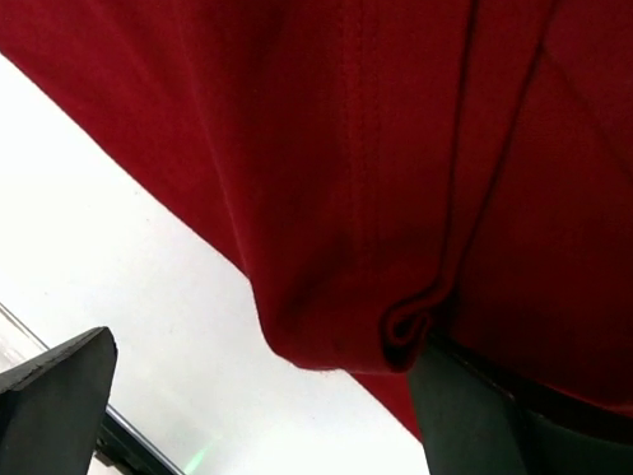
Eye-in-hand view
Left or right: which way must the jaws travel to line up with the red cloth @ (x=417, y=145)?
right
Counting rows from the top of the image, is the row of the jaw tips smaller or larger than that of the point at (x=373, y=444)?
smaller
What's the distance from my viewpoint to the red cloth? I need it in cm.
11.9 cm
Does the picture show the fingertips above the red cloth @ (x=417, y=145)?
no
